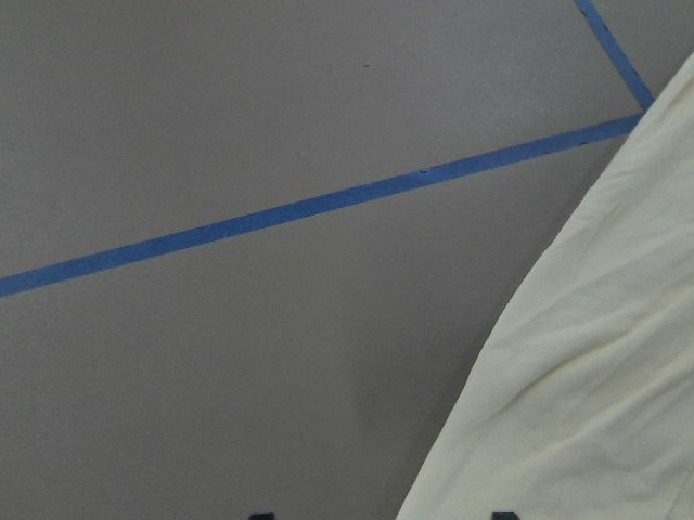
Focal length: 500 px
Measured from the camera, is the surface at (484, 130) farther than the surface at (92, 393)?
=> yes
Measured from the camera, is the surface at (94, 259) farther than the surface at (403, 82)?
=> no
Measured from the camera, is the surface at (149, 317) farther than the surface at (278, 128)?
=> no
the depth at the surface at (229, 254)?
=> Roughly 24.8 centimetres.
